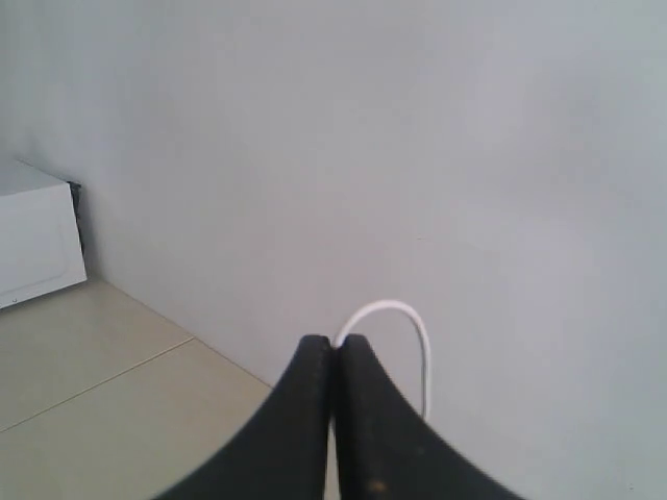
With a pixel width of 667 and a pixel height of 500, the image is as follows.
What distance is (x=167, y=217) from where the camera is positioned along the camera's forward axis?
97.5 cm

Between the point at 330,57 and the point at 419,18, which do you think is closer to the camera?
the point at 419,18

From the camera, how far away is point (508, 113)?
18.90 inches

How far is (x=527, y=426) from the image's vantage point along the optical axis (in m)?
0.560

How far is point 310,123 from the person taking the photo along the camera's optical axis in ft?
2.155

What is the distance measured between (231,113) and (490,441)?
1.821 feet

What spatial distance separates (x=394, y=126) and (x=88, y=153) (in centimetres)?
82.9

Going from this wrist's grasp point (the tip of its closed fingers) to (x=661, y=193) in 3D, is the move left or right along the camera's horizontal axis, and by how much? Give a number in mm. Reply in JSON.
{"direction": "right", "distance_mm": 263}

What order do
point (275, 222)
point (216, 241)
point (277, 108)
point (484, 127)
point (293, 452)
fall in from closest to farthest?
point (293, 452), point (484, 127), point (277, 108), point (275, 222), point (216, 241)

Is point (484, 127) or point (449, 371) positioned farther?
point (449, 371)

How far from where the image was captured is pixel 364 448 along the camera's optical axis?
0.073 metres

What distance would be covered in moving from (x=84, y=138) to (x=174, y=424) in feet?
2.156

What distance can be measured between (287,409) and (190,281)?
37.17 inches

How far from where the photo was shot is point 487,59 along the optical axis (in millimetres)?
480

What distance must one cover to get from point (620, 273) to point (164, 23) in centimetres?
72.1

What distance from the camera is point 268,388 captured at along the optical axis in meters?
0.890

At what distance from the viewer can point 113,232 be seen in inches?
45.67

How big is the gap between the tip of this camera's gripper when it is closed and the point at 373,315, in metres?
0.562

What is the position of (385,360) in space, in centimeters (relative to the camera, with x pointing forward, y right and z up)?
(68.2, 7.1, -17.4)

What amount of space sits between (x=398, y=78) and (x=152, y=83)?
508mm

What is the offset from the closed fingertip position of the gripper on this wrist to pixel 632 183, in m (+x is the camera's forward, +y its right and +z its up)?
(0.306, 0.248, 0.069)

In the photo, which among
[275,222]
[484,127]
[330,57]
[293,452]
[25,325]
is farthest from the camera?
[25,325]

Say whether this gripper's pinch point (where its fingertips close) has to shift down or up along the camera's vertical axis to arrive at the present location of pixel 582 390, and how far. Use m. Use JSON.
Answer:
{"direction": "down", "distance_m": 0.125}

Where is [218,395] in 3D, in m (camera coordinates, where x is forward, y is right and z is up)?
(0.875, -0.192, -0.281)

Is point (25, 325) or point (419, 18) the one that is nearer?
point (419, 18)

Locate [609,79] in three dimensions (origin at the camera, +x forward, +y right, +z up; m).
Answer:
(0.417, 0.223, 0.121)

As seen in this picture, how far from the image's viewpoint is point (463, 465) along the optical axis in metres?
0.070
